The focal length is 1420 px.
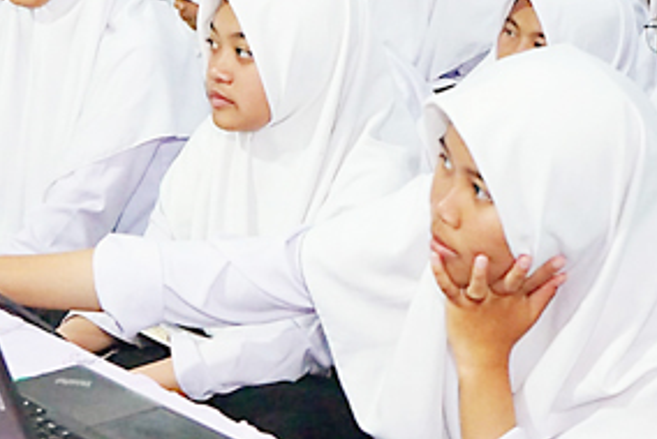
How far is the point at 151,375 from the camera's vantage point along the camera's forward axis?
7.22 ft

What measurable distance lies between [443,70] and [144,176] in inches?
94.1

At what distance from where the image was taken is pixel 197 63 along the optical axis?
3.09 metres

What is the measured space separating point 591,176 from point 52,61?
1636 millimetres

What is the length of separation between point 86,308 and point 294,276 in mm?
297

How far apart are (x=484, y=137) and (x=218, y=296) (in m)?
0.54

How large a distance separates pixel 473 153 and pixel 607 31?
1.96 meters

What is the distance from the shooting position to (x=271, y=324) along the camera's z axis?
2.26 m

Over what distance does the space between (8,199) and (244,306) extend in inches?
43.1

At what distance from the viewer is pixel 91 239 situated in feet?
9.11

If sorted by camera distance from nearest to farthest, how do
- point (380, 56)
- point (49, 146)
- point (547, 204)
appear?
1. point (547, 204)
2. point (380, 56)
3. point (49, 146)

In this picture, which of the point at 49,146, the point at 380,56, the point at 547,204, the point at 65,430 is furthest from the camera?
the point at 49,146

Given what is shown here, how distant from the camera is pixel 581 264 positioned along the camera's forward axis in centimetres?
168

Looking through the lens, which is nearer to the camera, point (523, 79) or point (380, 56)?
point (523, 79)

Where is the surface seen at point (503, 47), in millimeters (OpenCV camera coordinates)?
(419, -414, 3502)

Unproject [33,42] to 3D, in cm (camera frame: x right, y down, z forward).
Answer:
(-63, -38, 301)

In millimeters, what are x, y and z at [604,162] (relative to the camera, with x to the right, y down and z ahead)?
(307, -62, 1620)

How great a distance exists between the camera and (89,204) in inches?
108

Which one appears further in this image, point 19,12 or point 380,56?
point 19,12

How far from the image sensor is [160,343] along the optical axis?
2.35m

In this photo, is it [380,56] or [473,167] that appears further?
[380,56]

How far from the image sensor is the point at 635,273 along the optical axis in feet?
5.45

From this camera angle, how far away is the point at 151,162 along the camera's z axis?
285cm
